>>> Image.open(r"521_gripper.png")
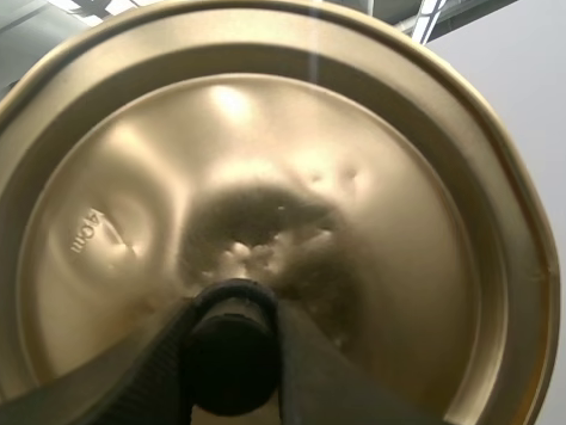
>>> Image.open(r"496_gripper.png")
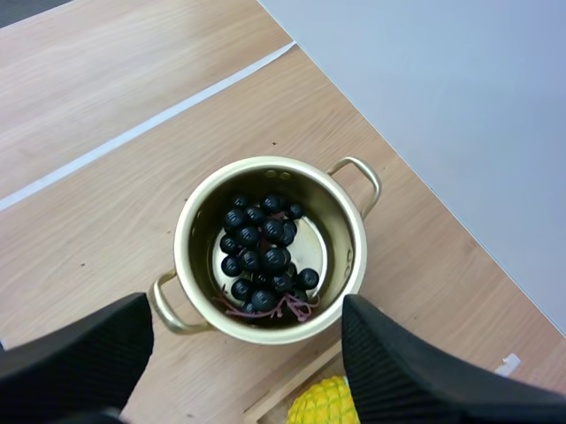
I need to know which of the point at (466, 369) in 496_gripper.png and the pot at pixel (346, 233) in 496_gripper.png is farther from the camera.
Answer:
the pot at pixel (346, 233) in 496_gripper.png
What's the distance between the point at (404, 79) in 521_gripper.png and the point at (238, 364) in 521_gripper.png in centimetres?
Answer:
about 10.0 cm
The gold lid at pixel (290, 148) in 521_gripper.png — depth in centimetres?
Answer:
about 15.5 cm
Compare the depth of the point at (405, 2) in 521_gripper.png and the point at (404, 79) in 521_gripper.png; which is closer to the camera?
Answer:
the point at (404, 79) in 521_gripper.png
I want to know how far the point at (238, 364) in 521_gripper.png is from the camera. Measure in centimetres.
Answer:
about 11.1 cm
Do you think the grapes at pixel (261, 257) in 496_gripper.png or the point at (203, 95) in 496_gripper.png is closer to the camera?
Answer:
the grapes at pixel (261, 257) in 496_gripper.png
